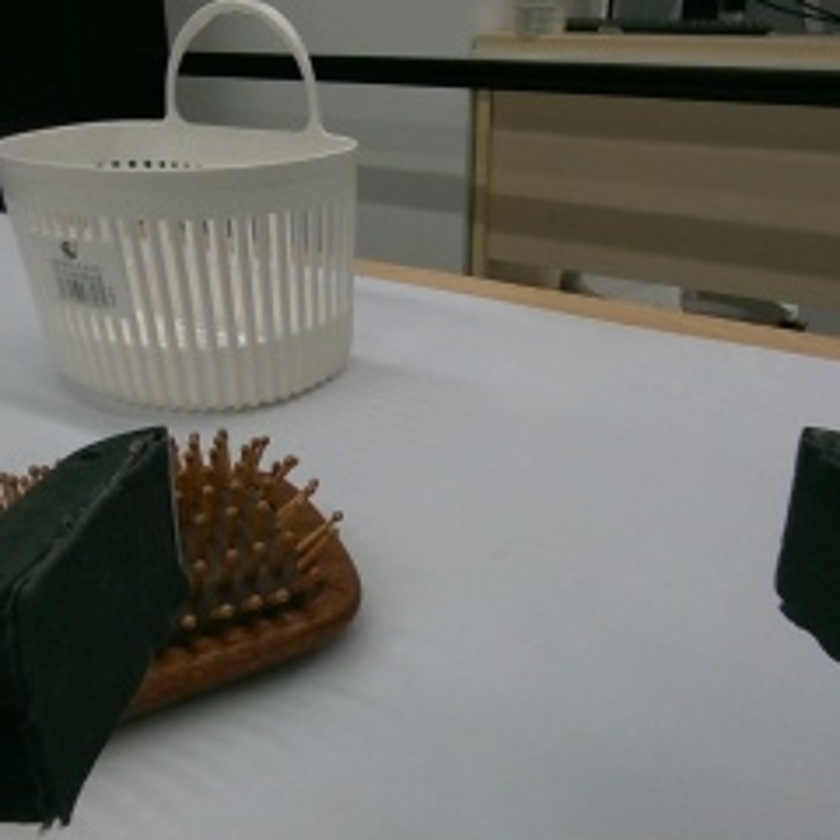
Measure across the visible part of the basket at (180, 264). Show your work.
True span: about 14.3 cm
Edge pixels: (23, 269), (355, 169)
Span in the image = sqrt((355 - 23)^2 + (269 - 169)^2) = 347 px
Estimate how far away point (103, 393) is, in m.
0.328
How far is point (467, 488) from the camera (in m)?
0.270
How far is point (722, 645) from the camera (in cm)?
20.1
